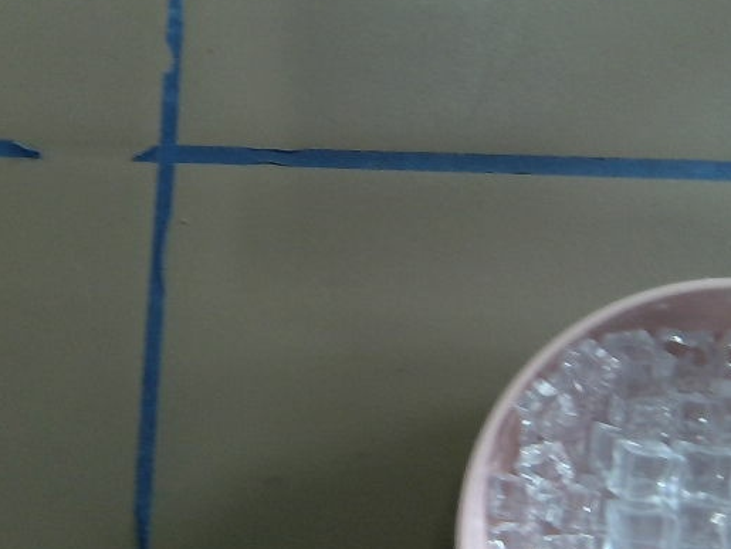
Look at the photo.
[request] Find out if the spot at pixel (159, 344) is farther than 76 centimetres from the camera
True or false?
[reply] False.
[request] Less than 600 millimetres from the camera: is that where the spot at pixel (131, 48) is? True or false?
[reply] True.
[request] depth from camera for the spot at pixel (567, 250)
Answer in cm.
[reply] 34.9 centimetres, roughly.
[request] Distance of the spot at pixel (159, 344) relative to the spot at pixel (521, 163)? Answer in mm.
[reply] Around 222 millimetres, point to point.
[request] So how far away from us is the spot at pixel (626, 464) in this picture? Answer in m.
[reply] Maybe 0.290 metres.
